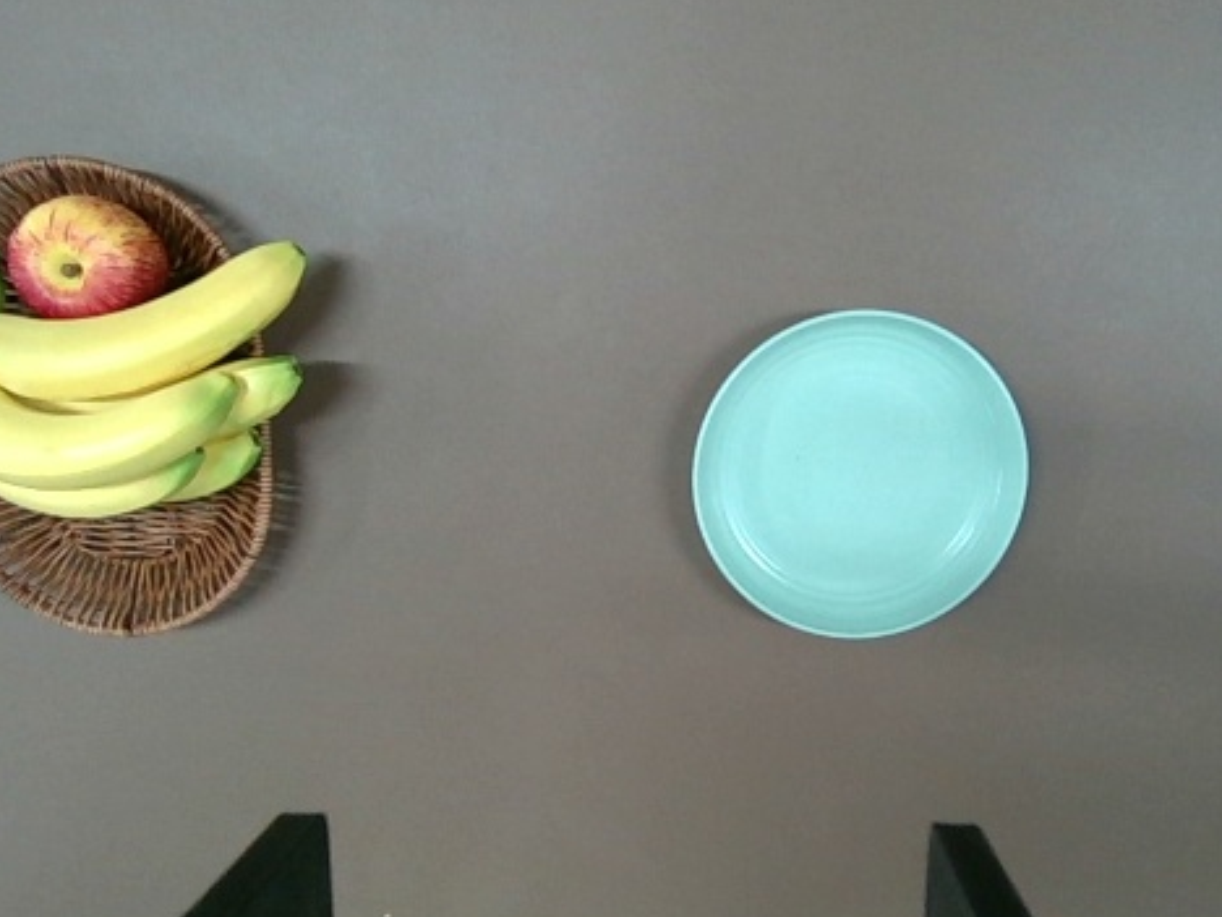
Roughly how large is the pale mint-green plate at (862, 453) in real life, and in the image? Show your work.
Real span ≈ 19.8 cm
Opposite edges: (693, 474), (1027, 474)
Apparent span = 1027 − 693 = 334 px
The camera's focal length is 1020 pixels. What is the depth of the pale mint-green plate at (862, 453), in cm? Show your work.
Depth = focal length × real span ÷ apparent span = 1020 × 19.8 ÷ 334 = 60.5 cm
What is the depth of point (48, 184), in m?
0.560
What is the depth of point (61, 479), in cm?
52.1
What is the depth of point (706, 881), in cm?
68.6
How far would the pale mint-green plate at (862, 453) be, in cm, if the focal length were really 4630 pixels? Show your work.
Depth = focal length × real span ÷ apparent span = 4630 × 19.8 ÷ 334 = 274.5 cm
